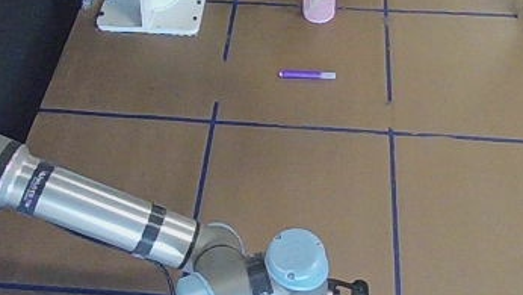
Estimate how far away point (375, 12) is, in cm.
145.6
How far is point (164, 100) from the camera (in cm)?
129.0
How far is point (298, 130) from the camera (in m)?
1.24
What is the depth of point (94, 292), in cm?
103.0
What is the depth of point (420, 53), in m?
1.38
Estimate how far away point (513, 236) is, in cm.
109.5
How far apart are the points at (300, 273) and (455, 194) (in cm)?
58.1
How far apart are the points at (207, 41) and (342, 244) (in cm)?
62.8
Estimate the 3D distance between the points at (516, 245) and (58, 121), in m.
1.00
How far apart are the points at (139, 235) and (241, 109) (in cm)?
54.3
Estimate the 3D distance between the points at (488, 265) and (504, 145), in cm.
29.3
